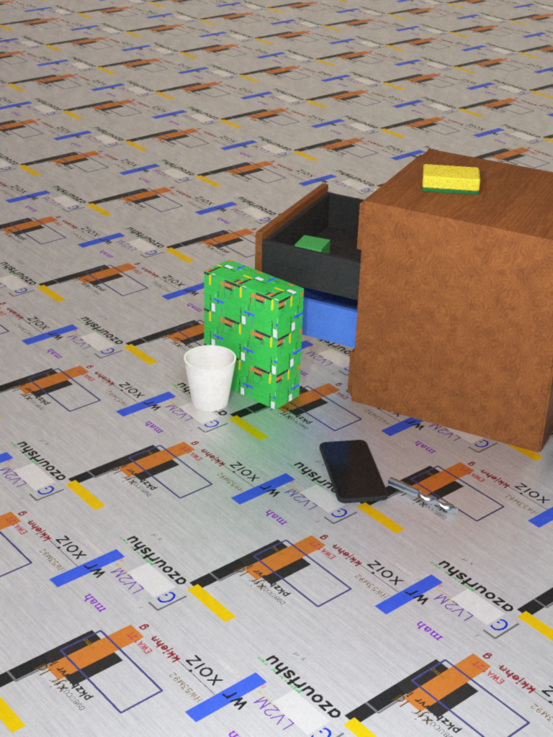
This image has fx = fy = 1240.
- What distance separates the surface at (x=250, y=252) from the camera?
(1) 2.57 meters
(2) 1.29 meters
- (1)
- I'm checking: the phone at (x=353, y=471) further than 1 meter from the camera?
(1) No
(2) Yes
- (2)
- Need depth of the box at (x=255, y=329) from the camera.
(1) 1.99 meters
(2) 0.43 meters
(3) 0.92 meters
- (1)
- Compare the sponge at (x=451, y=179) with the surface at (x=196, y=301): which one is closer to the camera?
(1) the surface at (x=196, y=301)
(2) the sponge at (x=451, y=179)
- (2)
